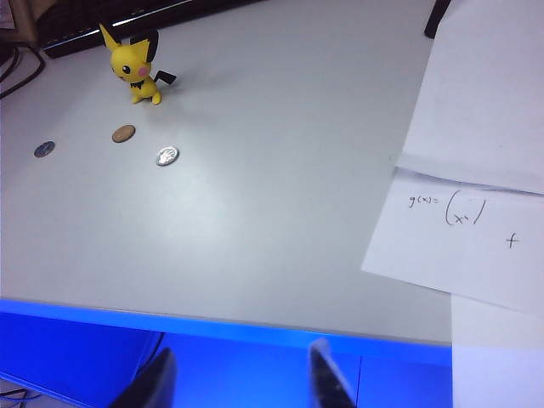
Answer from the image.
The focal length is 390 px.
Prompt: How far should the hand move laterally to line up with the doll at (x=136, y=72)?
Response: Close to 4.3 inches to the left.

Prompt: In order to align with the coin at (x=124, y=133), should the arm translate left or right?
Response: Looks like left.

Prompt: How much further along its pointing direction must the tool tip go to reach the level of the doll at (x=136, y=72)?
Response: About 10.1 inches.

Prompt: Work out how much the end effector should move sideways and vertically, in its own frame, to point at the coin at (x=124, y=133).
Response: The gripper should go 4.9 inches to the left and 1.5 inches down.

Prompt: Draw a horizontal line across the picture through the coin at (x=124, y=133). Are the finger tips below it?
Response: Yes.

